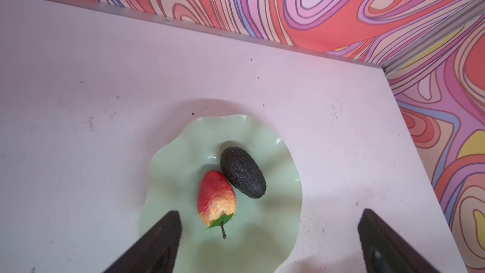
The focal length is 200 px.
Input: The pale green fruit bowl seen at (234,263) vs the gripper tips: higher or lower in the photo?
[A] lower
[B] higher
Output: A
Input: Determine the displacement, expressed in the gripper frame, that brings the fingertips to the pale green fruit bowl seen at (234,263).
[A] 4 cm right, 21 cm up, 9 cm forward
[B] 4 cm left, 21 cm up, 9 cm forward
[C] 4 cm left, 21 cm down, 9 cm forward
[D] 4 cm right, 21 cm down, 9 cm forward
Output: C
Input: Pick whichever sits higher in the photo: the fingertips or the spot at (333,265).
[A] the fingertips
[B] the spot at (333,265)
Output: A
